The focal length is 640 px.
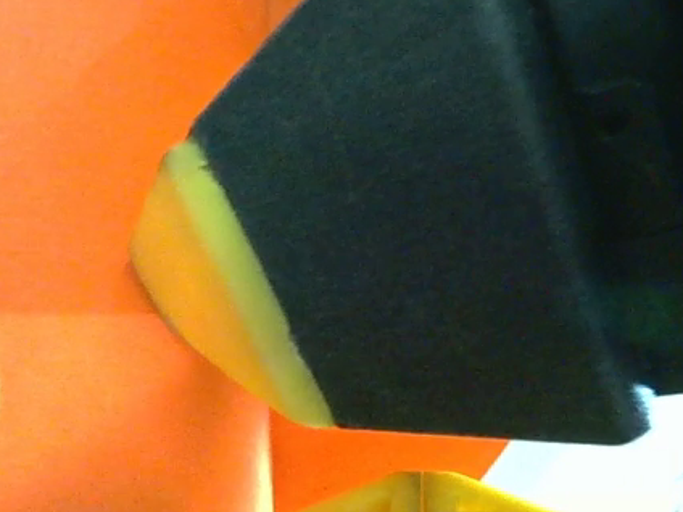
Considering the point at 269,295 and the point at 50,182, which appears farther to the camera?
the point at 50,182

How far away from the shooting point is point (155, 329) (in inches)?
4.03

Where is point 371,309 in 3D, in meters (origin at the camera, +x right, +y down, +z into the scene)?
(0.003, 0.006, 0.065)

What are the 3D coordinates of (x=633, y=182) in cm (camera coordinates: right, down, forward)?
(2.8, -0.7, 5.8)

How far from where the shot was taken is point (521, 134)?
0.176ft

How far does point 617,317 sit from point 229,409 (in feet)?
0.230

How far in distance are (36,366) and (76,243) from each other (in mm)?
18

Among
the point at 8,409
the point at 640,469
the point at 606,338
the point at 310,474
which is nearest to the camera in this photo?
the point at 606,338

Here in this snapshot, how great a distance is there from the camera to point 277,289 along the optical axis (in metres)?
0.068

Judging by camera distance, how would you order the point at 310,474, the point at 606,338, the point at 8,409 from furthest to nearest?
the point at 310,474
the point at 8,409
the point at 606,338

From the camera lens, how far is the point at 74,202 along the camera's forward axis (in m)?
0.096

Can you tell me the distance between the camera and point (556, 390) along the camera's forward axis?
60mm

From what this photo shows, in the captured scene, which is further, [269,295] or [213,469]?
[213,469]

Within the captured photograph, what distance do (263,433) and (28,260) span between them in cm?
4.7

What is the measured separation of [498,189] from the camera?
0.056 m

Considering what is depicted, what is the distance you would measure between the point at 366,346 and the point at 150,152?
0.052m

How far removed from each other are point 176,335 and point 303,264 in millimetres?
45

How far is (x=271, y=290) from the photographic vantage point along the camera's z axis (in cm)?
6.8

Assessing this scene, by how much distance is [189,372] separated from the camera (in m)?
0.106

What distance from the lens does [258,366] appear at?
0.242ft

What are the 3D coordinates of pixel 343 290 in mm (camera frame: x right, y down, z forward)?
(0, 4, 65)

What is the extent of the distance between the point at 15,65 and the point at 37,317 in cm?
3.5
